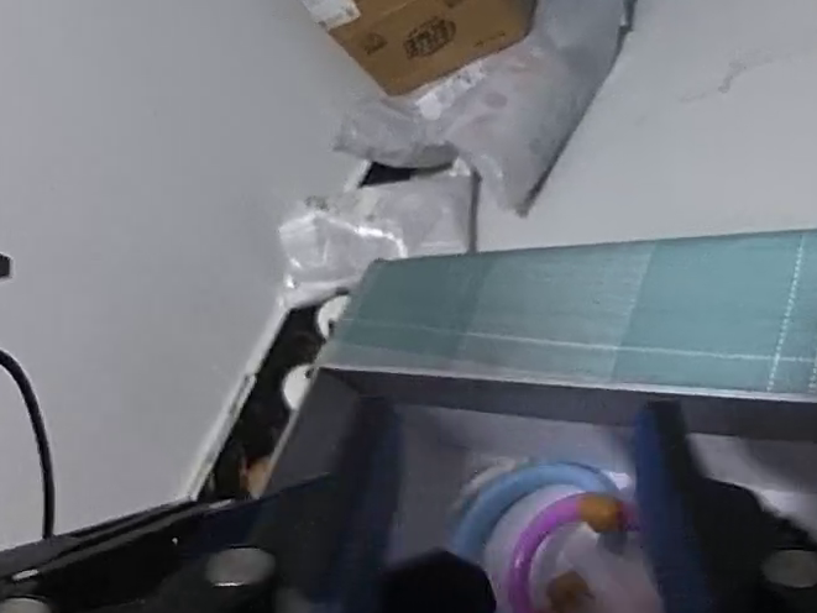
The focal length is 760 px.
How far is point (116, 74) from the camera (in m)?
0.905
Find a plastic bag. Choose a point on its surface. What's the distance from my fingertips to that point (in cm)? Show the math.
Where the fingertips would meet: pixel (523, 433), depth: about 12.9 cm
Plastic bag: pixel (335, 237), depth: about 103.7 cm
Ahead = object depth - fingertip depth = 103.7 - 12.9 = 90.8 cm
Right of the fingertips: about -25.2 cm
Down from the fingertips: about -1.6 cm
Total distance = sqrt(ahead^2 + right^2 + down^2) = sqrt(90.8^2 + (-25.2)^2 + (-1.6)^2) = 94.2 cm
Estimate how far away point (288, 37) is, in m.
1.107
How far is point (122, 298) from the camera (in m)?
0.911
